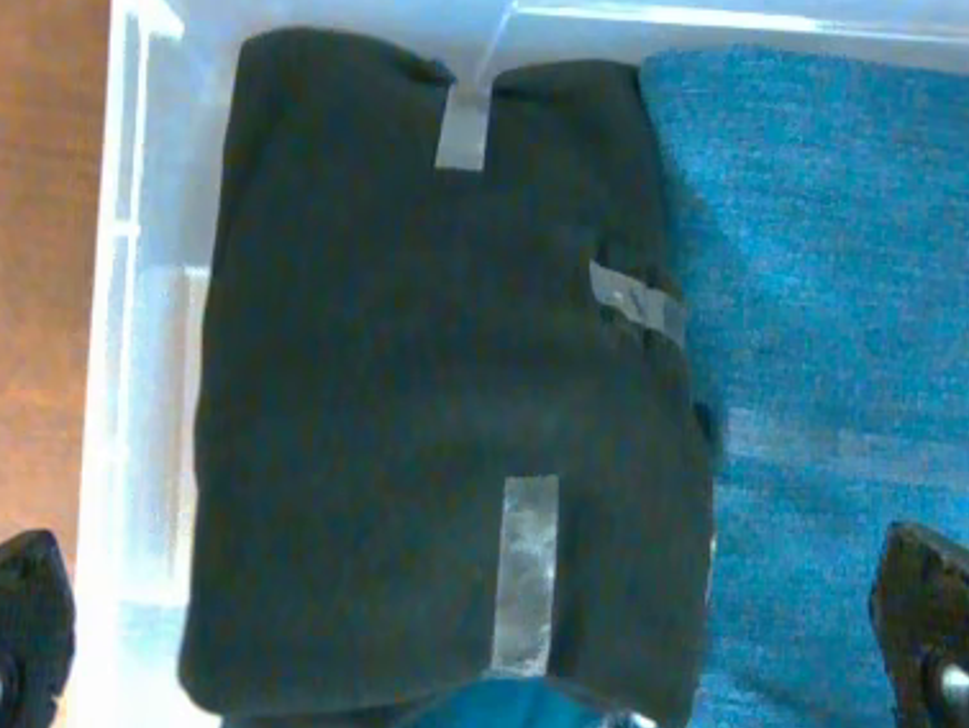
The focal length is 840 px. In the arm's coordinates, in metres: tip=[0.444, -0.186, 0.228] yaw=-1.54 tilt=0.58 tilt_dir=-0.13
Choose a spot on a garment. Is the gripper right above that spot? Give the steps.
Garment: at (429, 370)
Where the gripper would land: (433, 478)
Offset right in the image ≈ -0.001 m
Offset up in the image ≈ 0.024 m
Image right, in the arm's axes = (cos(yaw), sin(yaw)) = (cos(-1.54), sin(-1.54)) = (0.031, -1.000)
Image up, in the arm's axes = (-sin(yaw), cos(yaw)) = (1.000, 0.031)
Move = offset right × image right + offset up × image up = -0.001 × (0.031, -1.000) + 0.024 × (1.000, 0.031) = (0.024, 0.002) m
New position = tip + move = (0.444, -0.186) + (0.024, 0.002) = (0.468, -0.184) m
Length of the move = √(0.024² + 0.002²) = 0.024 m
Lined up (within 0.02 m)? 0.024 ≥ 0.02, so no
